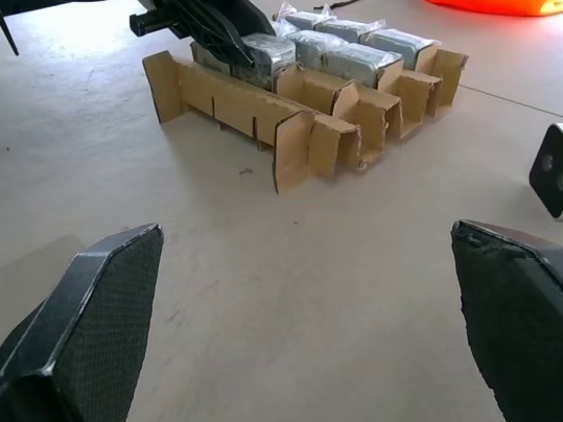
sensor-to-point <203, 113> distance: 0.329 metres.
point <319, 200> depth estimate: 0.235 metres.
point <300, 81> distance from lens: 0.287 metres.
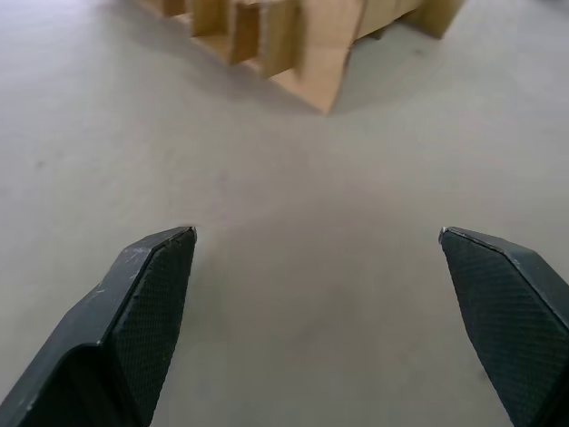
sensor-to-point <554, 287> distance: 0.064 metres.
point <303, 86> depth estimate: 0.157 metres.
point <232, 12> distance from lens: 0.140 metres.
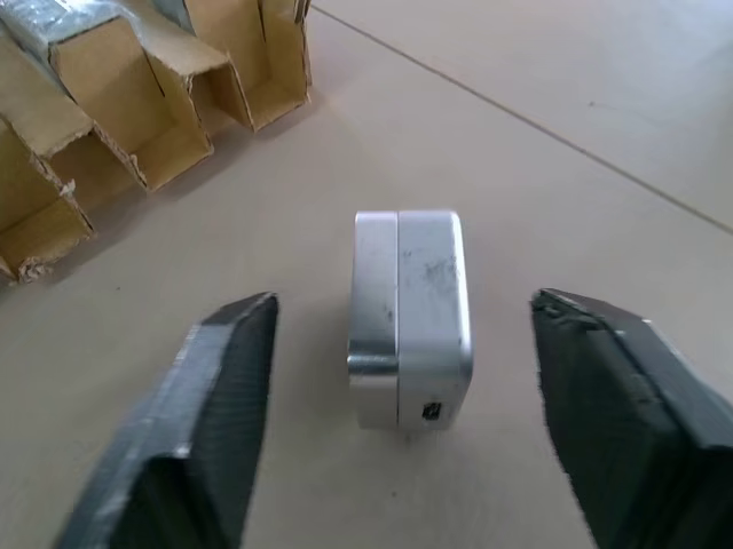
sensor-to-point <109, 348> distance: 0.126 metres.
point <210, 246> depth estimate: 0.144 metres.
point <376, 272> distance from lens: 0.102 metres.
